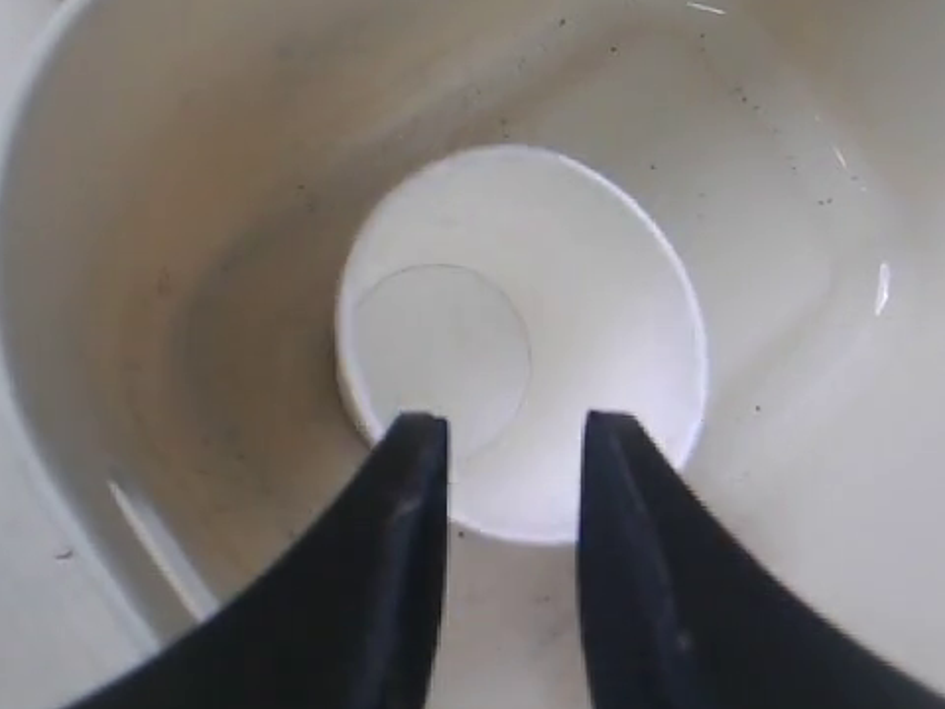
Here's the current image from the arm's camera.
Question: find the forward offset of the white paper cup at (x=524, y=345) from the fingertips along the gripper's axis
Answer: 0.126 m

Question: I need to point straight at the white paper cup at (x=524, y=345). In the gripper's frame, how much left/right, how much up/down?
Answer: right: 0.002 m, down: 0.047 m

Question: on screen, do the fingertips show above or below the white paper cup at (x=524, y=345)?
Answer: below

